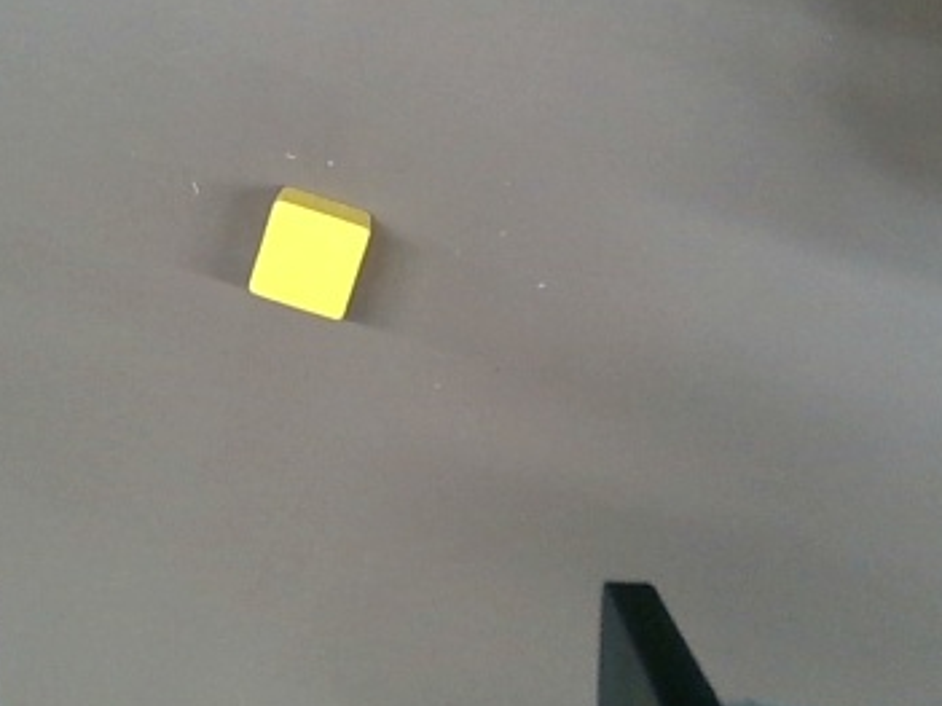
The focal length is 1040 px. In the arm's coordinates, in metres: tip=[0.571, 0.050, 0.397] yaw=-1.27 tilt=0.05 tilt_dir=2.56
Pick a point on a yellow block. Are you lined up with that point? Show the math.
Yellow block: at (318, 237)
Spot straight below the gripper: (376, 229)
Error right in the picture ≈ -0.028 m
Error up in the picture ≈ 0.004 m
Picture right, in the arm's axes = (cos(yaw), sin(yaw)) = (cos(-1.27), sin(-1.27)) = (0.296, -0.955)
Picture up, in the arm's axes = (-sin(yaw), cos(yaw)) = (0.955, 0.296)
Move = error right * picture right + error up * picture up = -0.028 * (0.296, -0.955) + 0.004 * (0.955, 0.296) = (-0.004, 0.028) m
Goal = tip + move = (0.571, 0.050) + (-0.004, 0.028) = (0.567, 0.078) m
Distance to move = sqrt((-0.004)^2 + 0.028^2) = 0.028 m
Lined up (within 0.02 m)? 0.028 >= 0.02, so no
